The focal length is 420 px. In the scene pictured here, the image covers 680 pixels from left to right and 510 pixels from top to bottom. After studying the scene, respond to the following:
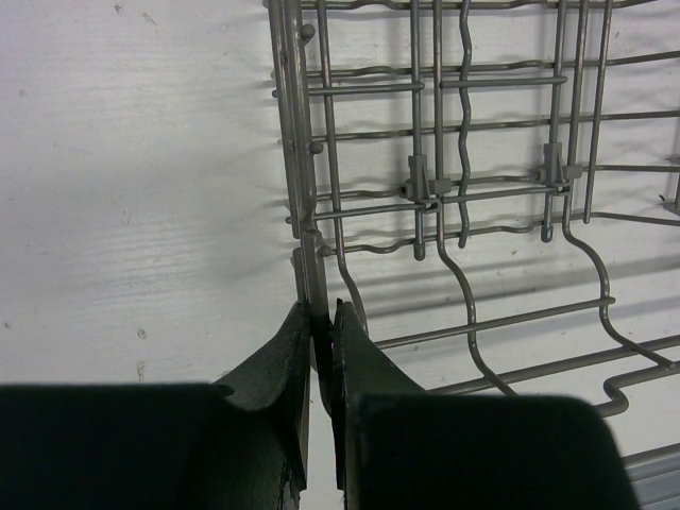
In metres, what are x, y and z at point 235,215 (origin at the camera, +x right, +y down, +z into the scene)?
(-0.056, -0.022, 0.209)

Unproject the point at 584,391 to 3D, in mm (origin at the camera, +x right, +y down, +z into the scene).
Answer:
(175, 98, 302)

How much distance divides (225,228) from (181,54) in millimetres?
82

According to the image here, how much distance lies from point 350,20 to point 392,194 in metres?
0.086

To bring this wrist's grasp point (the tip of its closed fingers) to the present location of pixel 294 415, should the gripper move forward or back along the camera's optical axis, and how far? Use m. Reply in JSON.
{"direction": "back", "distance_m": 0.071}

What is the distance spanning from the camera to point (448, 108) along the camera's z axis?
0.216m

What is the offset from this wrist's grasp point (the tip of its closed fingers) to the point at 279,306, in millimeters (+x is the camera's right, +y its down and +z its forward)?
(-29, 2, 80)

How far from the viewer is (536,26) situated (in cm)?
21.4

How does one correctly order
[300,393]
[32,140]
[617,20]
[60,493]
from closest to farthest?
[60,493], [300,393], [32,140], [617,20]

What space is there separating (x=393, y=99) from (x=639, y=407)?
0.306 m

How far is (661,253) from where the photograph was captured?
0.280 m

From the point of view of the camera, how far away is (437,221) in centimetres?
23.0

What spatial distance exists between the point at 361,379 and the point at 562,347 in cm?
25.5

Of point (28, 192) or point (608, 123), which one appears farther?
point (608, 123)

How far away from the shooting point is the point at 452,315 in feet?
0.839

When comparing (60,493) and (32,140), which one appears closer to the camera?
(60,493)

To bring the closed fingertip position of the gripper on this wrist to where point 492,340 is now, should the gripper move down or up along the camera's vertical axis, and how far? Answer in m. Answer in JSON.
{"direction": "down", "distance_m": 0.029}

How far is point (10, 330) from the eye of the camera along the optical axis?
20.0 centimetres

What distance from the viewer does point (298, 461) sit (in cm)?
8.1

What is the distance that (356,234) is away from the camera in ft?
0.739

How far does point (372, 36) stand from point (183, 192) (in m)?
0.118

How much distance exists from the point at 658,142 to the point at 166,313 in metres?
0.307

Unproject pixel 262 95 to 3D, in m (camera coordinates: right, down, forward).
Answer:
(-0.040, -0.077, 0.195)

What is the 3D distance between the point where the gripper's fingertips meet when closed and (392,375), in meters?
0.068

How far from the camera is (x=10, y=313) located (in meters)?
0.198

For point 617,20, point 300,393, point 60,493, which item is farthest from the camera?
point 617,20
